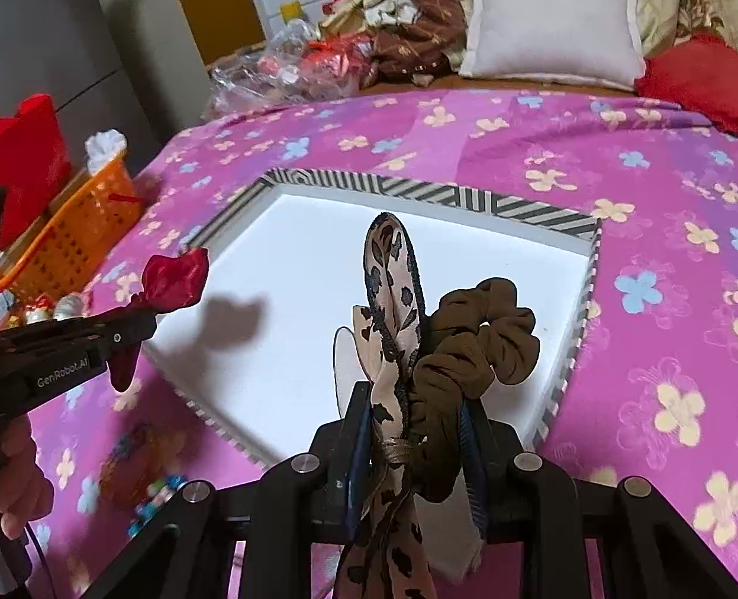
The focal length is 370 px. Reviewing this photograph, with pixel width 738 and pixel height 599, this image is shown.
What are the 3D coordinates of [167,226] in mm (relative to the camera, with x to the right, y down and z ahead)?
(-292, -104, 461)

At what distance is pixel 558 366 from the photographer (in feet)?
0.560

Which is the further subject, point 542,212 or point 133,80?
point 133,80

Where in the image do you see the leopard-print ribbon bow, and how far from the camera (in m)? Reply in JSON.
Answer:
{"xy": [390, 284], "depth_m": 0.132}

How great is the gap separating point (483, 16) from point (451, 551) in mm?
924

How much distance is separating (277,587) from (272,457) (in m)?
0.166

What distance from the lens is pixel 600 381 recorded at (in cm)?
17.2

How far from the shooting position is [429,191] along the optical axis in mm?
277

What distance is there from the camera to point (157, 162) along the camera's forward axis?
2.074 feet

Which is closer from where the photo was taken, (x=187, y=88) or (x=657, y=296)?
(x=657, y=296)

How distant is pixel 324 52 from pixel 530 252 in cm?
78.2

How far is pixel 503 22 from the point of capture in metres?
0.584

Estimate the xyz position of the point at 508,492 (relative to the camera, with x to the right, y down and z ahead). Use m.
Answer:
(0.030, 0.043, 0.068)

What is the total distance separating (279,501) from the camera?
6.6 centimetres

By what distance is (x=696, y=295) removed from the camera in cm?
18.0

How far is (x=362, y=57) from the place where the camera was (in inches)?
28.38

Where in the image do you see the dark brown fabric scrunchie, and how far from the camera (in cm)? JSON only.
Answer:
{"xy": [482, 337], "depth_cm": 12.9}

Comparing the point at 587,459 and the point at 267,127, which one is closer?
the point at 587,459

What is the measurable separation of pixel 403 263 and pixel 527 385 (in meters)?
0.109
